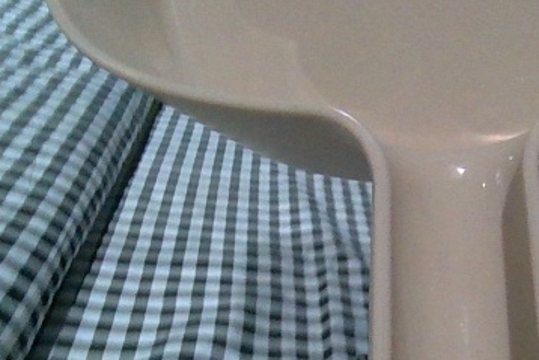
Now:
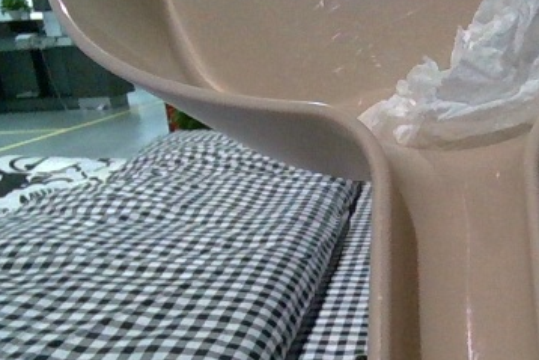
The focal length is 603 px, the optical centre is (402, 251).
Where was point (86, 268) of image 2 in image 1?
out of view
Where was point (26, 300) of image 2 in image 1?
out of view
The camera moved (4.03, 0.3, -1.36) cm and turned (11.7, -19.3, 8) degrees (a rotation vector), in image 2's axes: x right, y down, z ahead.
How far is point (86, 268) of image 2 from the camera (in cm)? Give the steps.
Same point in image 1: out of view, so can't triangulate
Depth by eye: about 66.6 cm
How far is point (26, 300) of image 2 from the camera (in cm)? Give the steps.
Same point in image 1: out of view, so can't triangulate
Depth by eye: about 58.3 cm
